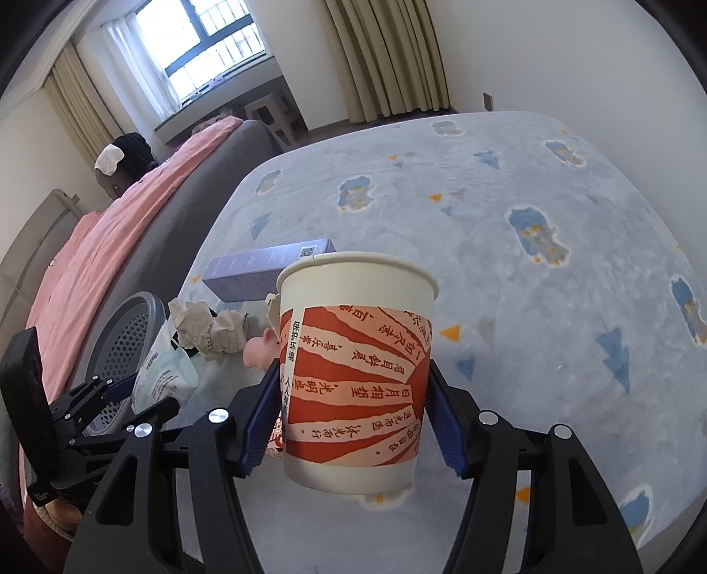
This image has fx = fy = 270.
distance camera to the box:
24.7 centimetres
dist the cup at (354, 311) to the box at (246, 276):
19.3 centimetres
the cup aperture needed:
5.4 centimetres
